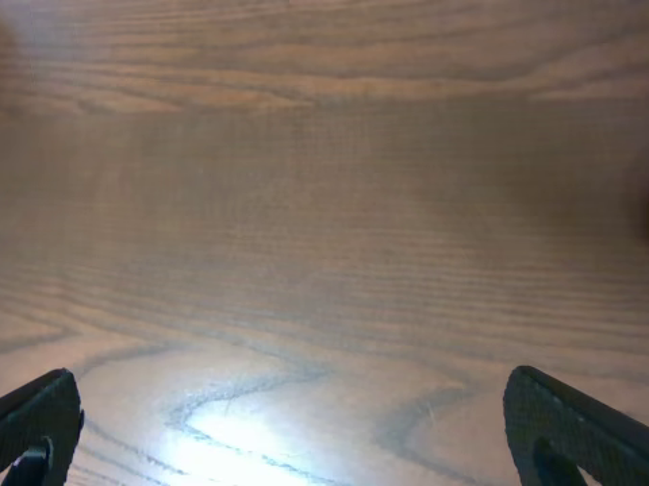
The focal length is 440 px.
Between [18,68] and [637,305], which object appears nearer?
[637,305]

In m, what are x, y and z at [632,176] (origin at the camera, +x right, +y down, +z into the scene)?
(0.174, -0.038, 0.265)

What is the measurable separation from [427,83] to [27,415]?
0.953 ft

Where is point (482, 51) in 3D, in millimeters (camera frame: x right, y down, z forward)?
(102, -126, 296)

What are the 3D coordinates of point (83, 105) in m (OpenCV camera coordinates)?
(-0.205, -0.117, 0.353)

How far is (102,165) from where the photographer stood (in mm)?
338

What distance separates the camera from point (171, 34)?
0.35m

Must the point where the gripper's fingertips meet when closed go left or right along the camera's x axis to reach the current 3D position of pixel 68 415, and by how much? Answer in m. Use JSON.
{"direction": "left", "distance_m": 0.045}

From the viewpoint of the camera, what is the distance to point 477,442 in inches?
9.92

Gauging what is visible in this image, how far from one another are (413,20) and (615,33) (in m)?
0.12

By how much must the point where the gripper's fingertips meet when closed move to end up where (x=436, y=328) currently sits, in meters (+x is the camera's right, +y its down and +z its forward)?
(0.074, 0.017, 0.173)

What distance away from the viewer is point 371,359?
27.1cm

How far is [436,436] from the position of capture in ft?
0.84

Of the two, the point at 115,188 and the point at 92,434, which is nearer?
the point at 92,434

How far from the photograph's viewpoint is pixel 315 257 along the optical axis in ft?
0.95

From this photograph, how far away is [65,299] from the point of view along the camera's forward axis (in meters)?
0.32

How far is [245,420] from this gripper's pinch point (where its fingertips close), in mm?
205

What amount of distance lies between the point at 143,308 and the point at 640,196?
319mm

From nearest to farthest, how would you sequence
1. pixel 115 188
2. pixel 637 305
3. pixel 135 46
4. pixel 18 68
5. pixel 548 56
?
pixel 637 305 → pixel 548 56 → pixel 115 188 → pixel 135 46 → pixel 18 68

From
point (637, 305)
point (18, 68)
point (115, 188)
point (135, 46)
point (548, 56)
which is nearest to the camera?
point (637, 305)

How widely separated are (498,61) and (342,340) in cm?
20.6

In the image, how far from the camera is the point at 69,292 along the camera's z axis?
1.053ft

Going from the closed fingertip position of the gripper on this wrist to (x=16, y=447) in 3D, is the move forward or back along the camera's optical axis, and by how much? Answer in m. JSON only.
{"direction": "back", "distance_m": 0.022}

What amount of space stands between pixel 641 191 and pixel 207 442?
30.1cm

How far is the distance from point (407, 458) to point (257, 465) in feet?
0.30

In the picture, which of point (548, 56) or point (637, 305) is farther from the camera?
point (548, 56)

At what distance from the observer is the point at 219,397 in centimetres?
28.4
